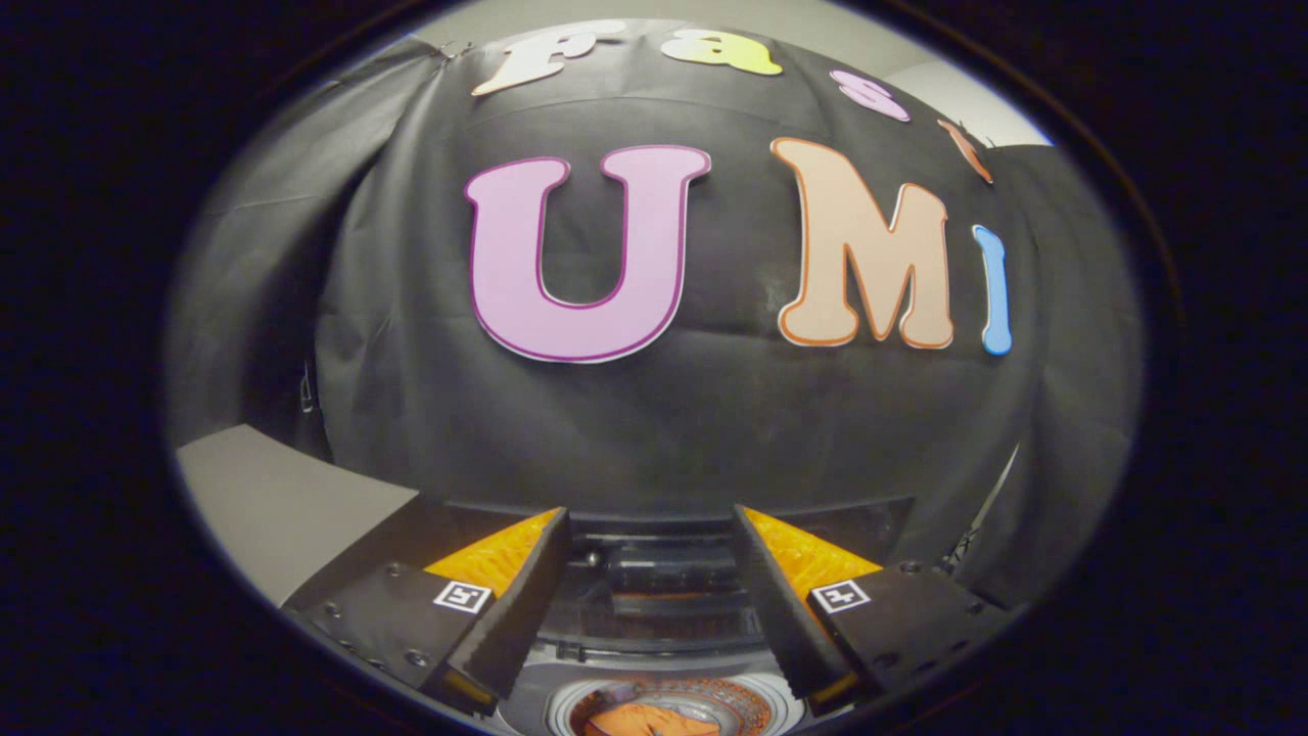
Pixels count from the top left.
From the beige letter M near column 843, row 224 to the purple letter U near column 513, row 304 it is 405mm.
